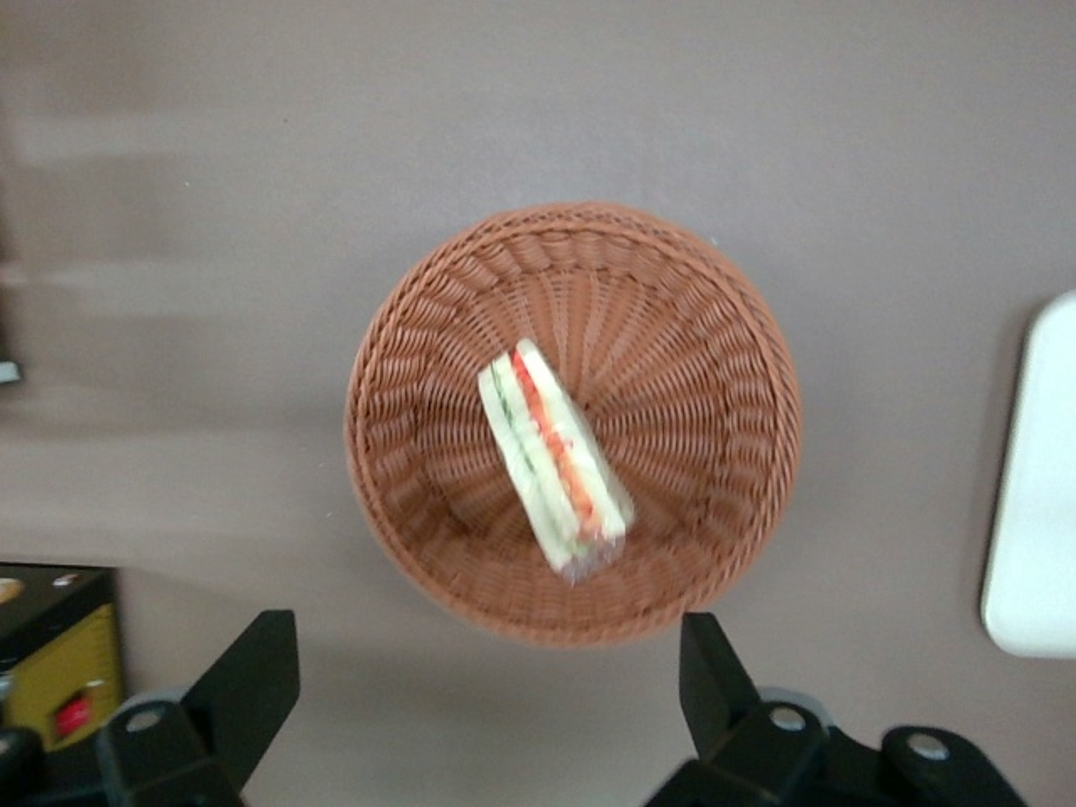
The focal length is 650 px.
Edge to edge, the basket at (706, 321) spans 0.292 meters.
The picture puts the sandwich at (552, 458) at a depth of 0.384 meters.
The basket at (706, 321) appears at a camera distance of 0.434 meters.
